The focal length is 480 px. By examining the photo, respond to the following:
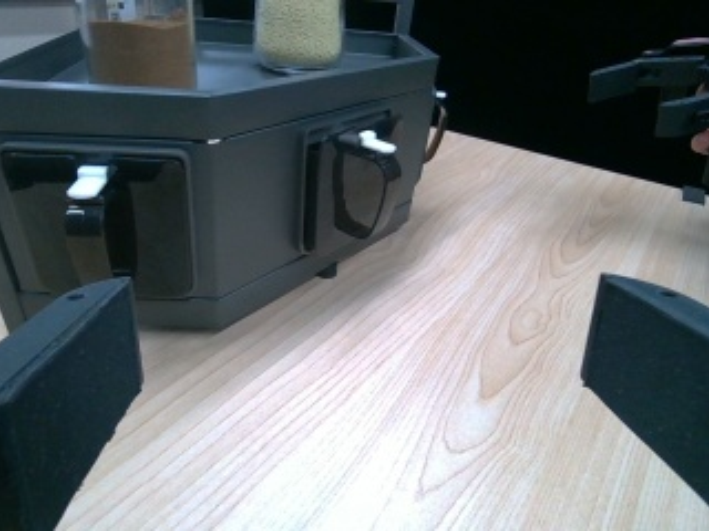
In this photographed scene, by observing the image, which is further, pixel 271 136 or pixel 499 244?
pixel 499 244

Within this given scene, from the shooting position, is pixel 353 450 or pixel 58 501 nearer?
pixel 58 501

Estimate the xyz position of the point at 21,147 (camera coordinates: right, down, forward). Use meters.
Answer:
(-0.166, -0.059, 0.222)

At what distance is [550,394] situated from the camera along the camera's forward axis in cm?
27.5

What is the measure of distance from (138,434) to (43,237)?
0.399 ft

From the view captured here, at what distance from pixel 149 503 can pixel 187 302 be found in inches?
4.72

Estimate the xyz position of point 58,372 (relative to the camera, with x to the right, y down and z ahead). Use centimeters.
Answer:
(-4.1, 1.5, 6.3)

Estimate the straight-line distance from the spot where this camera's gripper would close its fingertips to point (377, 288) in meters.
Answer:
0.242

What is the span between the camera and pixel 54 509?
0.063m

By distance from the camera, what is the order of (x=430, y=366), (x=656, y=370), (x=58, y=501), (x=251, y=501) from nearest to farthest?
(x=58, y=501)
(x=656, y=370)
(x=251, y=501)
(x=430, y=366)

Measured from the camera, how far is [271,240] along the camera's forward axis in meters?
0.304

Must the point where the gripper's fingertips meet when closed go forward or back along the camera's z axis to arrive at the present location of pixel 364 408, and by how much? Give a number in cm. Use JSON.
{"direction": "forward", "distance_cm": 13.6}

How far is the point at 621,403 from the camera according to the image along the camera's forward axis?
0.096 metres

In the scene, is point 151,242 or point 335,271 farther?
point 335,271

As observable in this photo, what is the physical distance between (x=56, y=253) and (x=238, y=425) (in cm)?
14.1

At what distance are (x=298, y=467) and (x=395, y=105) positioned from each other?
0.265 meters

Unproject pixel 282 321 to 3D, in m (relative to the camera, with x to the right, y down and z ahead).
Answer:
(-0.046, 0.036, 0.304)

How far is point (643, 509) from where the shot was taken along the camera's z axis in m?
0.217

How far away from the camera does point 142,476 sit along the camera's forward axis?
0.196m

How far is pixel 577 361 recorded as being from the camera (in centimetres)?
30.4

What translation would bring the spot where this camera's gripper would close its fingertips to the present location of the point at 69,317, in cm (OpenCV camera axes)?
(-4.4, 0.2, -4.2)

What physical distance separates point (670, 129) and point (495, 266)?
0.206m

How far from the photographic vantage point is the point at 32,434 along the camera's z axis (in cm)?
5.8

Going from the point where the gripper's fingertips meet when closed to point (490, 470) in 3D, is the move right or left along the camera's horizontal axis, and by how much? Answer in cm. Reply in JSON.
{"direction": "right", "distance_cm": 6.2}

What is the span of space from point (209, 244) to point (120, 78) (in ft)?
0.348

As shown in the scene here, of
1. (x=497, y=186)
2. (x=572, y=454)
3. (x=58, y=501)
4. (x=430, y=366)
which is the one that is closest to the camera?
(x=58, y=501)

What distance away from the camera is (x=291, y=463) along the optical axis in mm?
213
